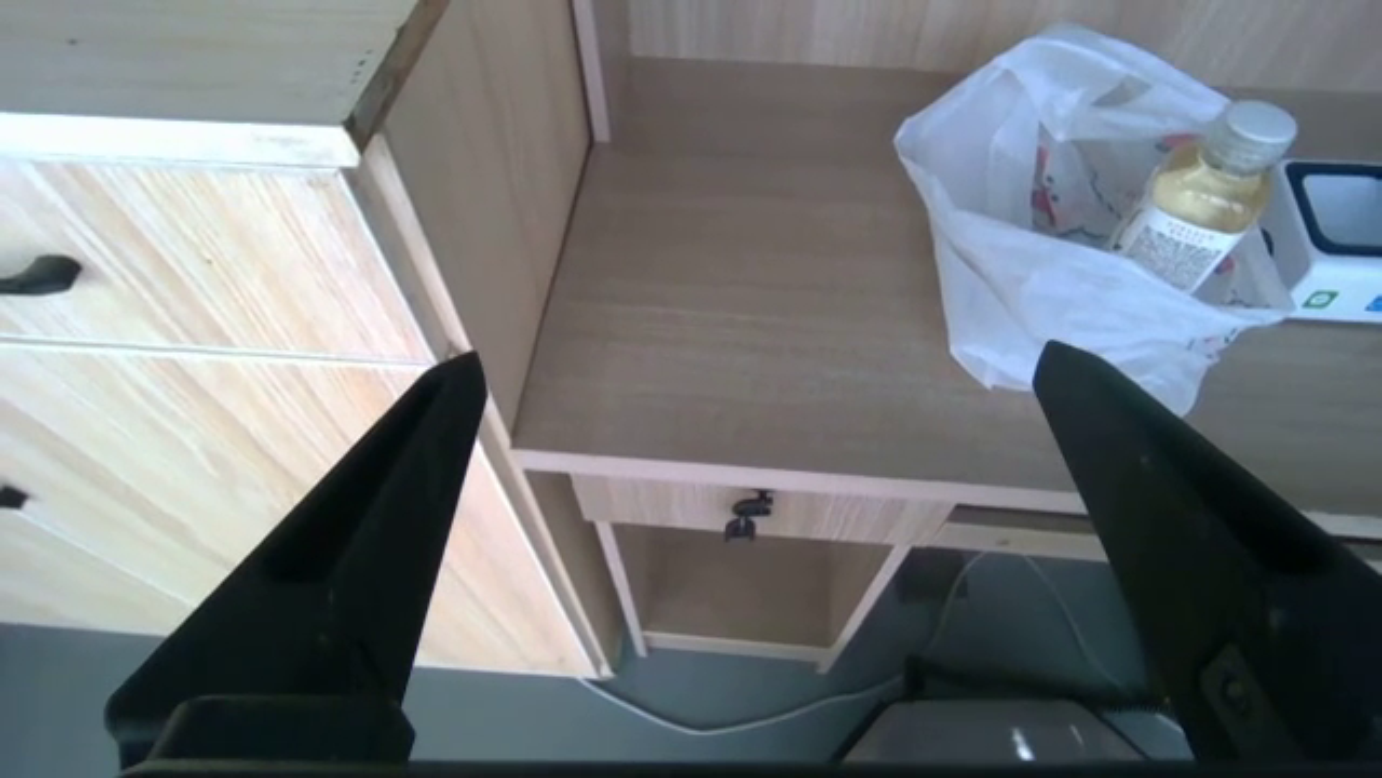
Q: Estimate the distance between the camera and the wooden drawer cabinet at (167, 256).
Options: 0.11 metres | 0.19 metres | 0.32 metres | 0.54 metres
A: 0.32 metres
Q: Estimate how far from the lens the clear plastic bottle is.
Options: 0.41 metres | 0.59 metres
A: 0.41 metres
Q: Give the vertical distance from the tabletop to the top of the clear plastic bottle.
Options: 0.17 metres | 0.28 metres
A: 0.17 metres
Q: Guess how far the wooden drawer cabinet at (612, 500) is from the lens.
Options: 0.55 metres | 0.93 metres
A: 0.55 metres
